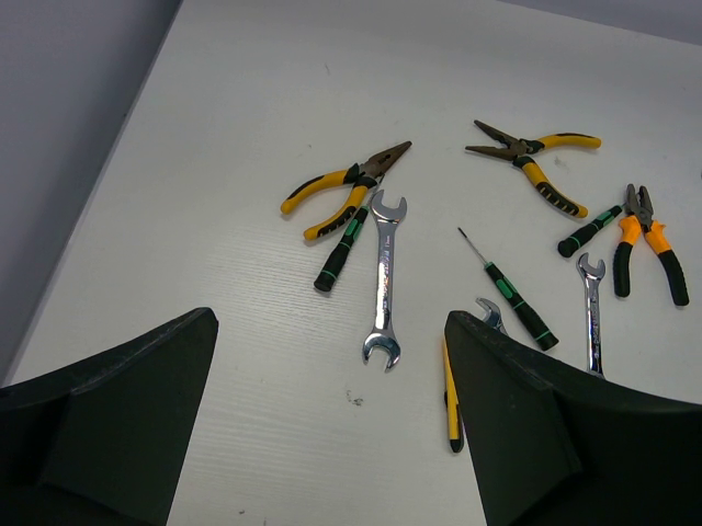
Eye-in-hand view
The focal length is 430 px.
A tight bounding box around the wrench at 384,279 must grow to also include the screwdriver at 507,289. Which side edge has to be pushed outward, the right or left one?
Right
Turn the picture a quarter turn counterclockwise: would the screwdriver at 507,289 be below or above the wrench at 384,279?
Above
